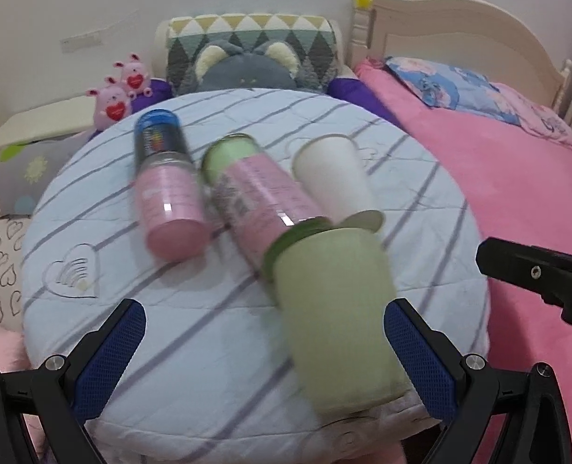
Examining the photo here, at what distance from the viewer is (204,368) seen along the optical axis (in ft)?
0.58

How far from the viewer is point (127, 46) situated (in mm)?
955

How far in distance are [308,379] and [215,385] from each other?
66mm

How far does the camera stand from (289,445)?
15.0cm

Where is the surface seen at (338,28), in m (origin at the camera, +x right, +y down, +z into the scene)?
(0.232, -0.825, 0.956)

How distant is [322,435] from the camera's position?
15.5cm

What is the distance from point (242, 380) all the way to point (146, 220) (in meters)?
0.14

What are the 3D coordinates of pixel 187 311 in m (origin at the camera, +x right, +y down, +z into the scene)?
(-0.073, 0.061, 0.205)

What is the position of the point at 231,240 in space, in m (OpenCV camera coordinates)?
(-0.048, 0.008, 0.256)

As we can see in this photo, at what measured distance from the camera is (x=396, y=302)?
0.346ft

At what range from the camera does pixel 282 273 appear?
0.18 meters

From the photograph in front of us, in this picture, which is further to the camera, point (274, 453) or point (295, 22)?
point (295, 22)

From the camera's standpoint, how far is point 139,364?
0.17 metres

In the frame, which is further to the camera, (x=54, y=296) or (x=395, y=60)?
(x=395, y=60)

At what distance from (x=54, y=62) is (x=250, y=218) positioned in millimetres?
1545

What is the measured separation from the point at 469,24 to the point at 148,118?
61.52 inches

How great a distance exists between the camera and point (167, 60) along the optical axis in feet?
2.90

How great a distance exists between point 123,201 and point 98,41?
1237mm

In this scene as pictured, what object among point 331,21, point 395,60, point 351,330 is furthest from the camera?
point 395,60

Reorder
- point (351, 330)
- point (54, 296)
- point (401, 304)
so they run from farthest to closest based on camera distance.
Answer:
point (54, 296)
point (351, 330)
point (401, 304)

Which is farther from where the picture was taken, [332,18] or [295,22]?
[332,18]

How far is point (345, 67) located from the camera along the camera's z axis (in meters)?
1.07

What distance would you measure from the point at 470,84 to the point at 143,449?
1.53 meters
